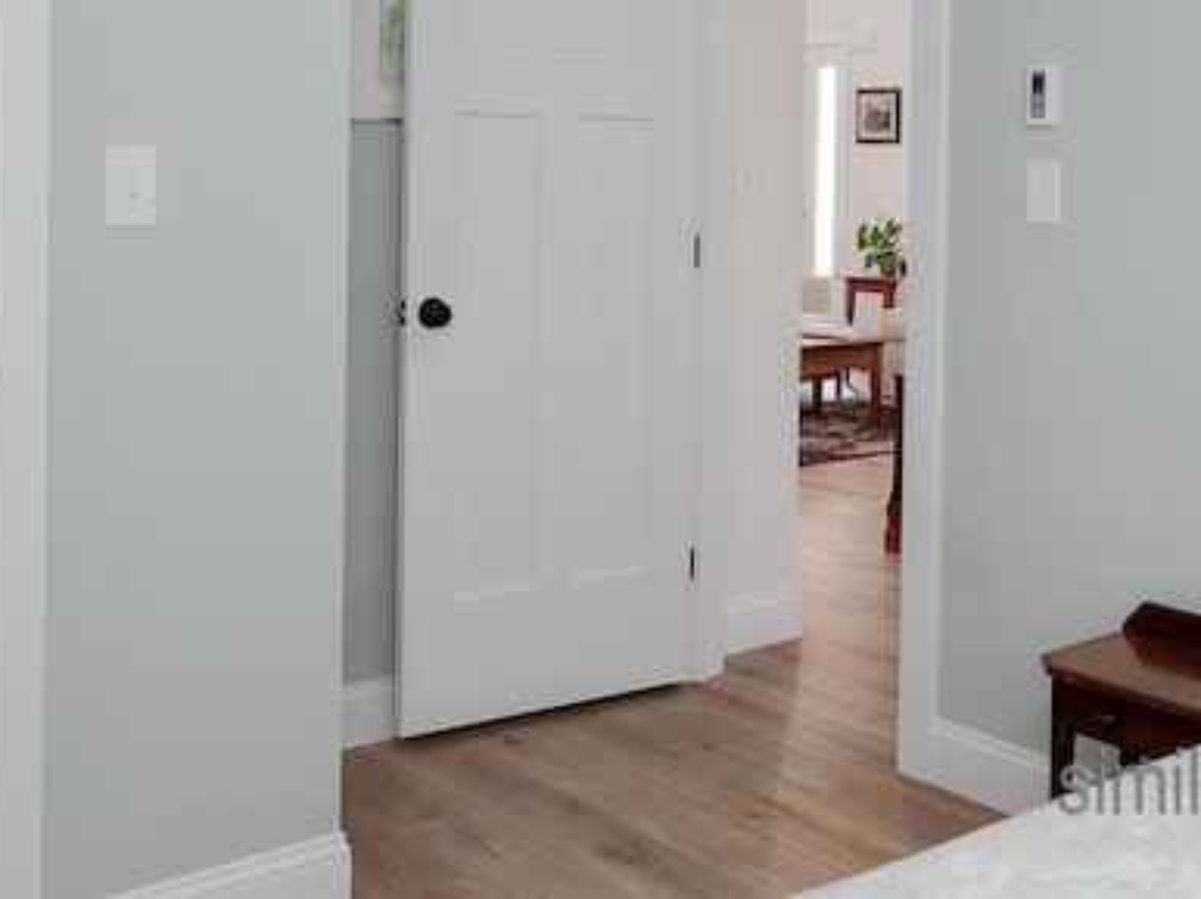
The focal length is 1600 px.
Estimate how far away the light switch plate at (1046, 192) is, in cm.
317.6
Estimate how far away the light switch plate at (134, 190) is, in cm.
256.6
